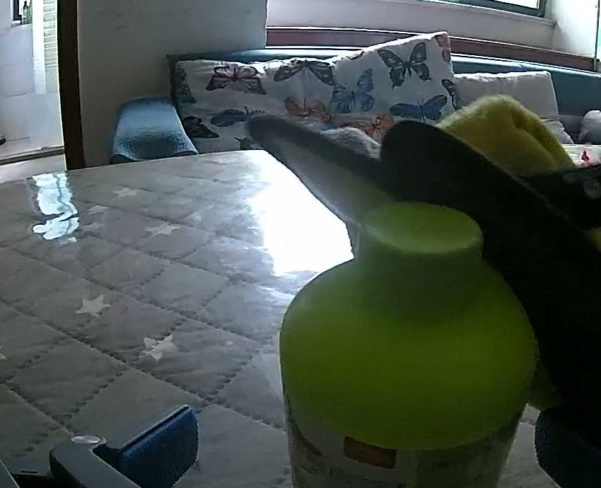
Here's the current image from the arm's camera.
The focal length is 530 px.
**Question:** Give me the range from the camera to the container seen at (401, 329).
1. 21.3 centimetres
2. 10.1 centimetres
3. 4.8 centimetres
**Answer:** 2. 10.1 centimetres

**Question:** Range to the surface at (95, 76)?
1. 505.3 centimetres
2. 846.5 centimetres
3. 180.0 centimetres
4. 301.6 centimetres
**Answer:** 3. 180.0 centimetres

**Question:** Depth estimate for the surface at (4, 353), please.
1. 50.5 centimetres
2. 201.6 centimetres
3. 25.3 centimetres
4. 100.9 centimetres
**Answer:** 3. 25.3 centimetres

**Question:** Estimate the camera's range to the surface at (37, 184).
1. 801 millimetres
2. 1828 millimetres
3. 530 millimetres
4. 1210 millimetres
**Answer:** 3. 530 millimetres

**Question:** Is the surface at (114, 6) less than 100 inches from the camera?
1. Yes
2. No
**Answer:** 1. Yes

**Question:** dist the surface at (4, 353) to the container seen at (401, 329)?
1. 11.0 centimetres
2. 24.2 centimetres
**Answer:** 2. 24.2 centimetres

